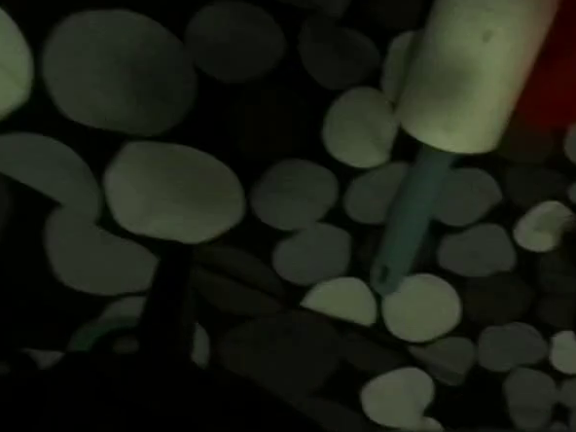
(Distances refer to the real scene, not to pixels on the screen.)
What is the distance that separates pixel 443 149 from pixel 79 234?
22.9 centimetres

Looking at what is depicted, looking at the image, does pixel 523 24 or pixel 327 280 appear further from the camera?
pixel 327 280

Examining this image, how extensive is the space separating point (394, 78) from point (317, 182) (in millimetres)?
79

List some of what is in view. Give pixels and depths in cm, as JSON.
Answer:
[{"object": "white roller", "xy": [478, 49], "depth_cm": 36.7}]

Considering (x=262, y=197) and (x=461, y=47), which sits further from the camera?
(x=262, y=197)

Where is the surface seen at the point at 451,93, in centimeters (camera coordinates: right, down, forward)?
(8.7, -6.5, 38.2)

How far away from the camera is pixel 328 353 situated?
513 mm

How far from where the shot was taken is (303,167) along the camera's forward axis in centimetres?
43.8

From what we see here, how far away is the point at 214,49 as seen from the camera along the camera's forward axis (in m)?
0.397

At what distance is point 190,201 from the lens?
443mm

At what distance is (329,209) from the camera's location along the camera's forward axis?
45.5 cm

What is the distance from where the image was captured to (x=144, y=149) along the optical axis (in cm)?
42.3

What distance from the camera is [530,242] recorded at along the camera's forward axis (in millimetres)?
481

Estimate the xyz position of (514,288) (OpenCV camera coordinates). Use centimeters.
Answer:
(15.4, 4.9, 49.8)

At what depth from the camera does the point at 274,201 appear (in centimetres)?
44.8

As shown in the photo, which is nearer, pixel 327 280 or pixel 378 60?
pixel 378 60

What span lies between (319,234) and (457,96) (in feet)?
0.429

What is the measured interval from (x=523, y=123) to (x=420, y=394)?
220mm
